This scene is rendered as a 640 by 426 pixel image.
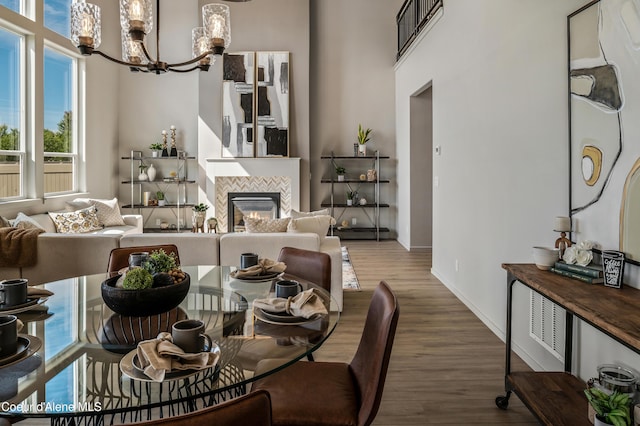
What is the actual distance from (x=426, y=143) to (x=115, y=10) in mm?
5799

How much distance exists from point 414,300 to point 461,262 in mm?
590

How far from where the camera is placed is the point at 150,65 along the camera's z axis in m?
3.53

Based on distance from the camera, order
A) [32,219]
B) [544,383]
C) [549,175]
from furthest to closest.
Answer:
[32,219]
[549,175]
[544,383]

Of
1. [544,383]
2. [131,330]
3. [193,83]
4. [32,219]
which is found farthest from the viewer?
[193,83]

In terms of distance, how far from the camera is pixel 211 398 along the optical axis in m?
1.95

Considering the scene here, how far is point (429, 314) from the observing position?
4.02m

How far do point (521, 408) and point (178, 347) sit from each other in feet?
6.64

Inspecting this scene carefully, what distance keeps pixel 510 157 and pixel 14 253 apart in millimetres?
4049

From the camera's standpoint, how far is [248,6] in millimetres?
7773

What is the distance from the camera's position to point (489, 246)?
3639 millimetres

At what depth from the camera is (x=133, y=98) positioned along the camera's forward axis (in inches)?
323

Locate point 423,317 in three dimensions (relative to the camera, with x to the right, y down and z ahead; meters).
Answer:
(0.90, 0.91, 3.93)

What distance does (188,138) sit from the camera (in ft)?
27.1

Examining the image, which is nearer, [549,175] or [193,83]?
[549,175]

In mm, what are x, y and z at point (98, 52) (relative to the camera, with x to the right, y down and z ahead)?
(-1656, -1200, 3375)

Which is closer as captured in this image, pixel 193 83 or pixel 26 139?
pixel 26 139

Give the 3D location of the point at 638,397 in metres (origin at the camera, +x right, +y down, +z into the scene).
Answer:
(1.28, 0.74, 1.81)

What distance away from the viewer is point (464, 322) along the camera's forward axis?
12.5ft

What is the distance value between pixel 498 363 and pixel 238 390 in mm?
1802

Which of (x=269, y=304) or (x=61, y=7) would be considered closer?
(x=269, y=304)

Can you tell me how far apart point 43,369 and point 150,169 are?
726 cm

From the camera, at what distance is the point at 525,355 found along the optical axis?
3.01 meters
